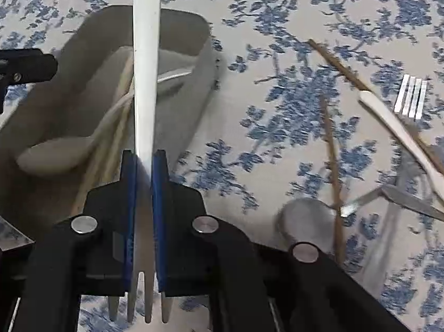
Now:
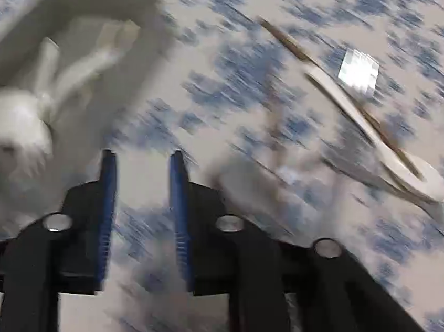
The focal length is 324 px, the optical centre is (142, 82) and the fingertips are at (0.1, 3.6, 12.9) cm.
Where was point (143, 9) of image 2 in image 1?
[190, 38]
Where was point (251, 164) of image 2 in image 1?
[310, 201]
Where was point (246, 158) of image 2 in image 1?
[305, 195]
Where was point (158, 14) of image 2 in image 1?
[206, 42]
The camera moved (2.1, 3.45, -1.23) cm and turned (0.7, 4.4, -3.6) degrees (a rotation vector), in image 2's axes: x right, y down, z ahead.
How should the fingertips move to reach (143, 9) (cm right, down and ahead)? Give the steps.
Same point in image 1: (190, 38)
Lens distortion: small
With the camera's turn undone = (190, 38) rotated by (-0.7, -4.4, 3.6) degrees = (167, 45)
Disparity in y = 45 - 9 = 36 px
Pixels from centre = 45 - 82 = -37 px
Depth = (focal length * move down - pixels from centre * move ahead) / disparity = (324 * 3.45 - (-37) * (-1.23)) / 36 = (1117.8 - 45.51) / 36 = 1072.29 / 36 = 29.8 cm
Right of the camera = (x - centre x) * depth / focal length = (143 - 142) * 29.8 / 324 = 0.1 cm
Down from the camera = (y - centre y) * depth / focal length = (9 - 82) * 29.8 / 324 = -6.7 cm
From the fingertips = (right, down, depth) - fingertips = (0.1, -6.7, 29.8) - (0.1, 3.6, 12.9) = (0.0, -10.3, 16.9) cm
Between the fingers? no
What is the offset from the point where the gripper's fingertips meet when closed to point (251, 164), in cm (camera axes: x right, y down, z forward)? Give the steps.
Same point in image 1: (310, 201)
Lens distortion: too large to triangulate
Estimated depth ≈ 21.0 cm
Right of the camera ≈ 7.5 cm
Down from the camera ≈ 5.6 cm
From the fingertips = (right, down, depth) - fingertips = (7.5, 5.6, 21.0) - (0.1, 3.6, 12.9) = (7.4, 2.0, 8.1) cm
Between the fingers? no
